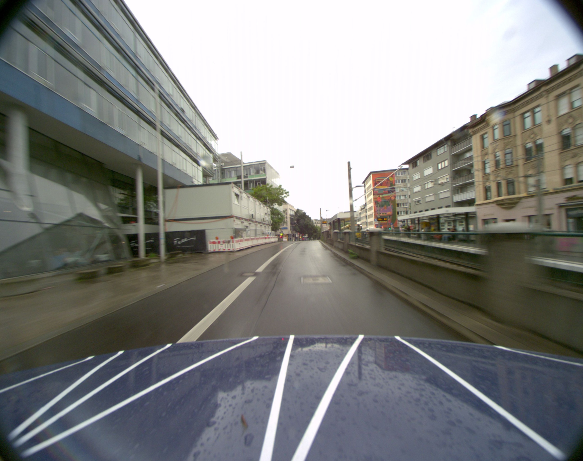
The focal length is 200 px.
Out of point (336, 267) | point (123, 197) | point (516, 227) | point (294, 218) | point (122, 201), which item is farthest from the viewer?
point (294, 218)

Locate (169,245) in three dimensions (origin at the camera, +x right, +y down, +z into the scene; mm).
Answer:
(-10071, 1056, 16745)

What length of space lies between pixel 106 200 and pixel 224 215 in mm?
8191

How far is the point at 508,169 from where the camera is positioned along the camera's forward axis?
25.5 m

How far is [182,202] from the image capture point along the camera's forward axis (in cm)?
1745

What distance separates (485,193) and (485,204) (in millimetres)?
1626

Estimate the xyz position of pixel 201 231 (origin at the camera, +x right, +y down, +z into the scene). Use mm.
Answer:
(-7476, -61, 16855)

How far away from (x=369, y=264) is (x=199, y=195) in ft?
48.8

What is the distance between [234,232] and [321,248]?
304 inches

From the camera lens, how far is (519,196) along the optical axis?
2477 centimetres

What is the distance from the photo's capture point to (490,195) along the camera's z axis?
96.0ft

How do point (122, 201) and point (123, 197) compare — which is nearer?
point (122, 201)

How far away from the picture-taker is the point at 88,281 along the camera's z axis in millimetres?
7673

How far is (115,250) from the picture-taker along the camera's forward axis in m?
16.2

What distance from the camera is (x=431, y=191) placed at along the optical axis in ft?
132

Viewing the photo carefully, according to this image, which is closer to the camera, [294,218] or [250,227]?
[250,227]

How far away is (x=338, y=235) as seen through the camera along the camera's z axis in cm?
1666

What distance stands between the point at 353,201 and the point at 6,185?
645 inches

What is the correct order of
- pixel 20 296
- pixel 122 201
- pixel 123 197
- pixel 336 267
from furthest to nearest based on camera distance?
1. pixel 123 197
2. pixel 122 201
3. pixel 336 267
4. pixel 20 296

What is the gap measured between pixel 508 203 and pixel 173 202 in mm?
38330

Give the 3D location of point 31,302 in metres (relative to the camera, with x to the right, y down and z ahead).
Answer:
(-6.94, 1.86, 5.43)

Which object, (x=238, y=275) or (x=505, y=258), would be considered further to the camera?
(x=238, y=275)

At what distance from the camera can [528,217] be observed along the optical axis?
24.5 metres
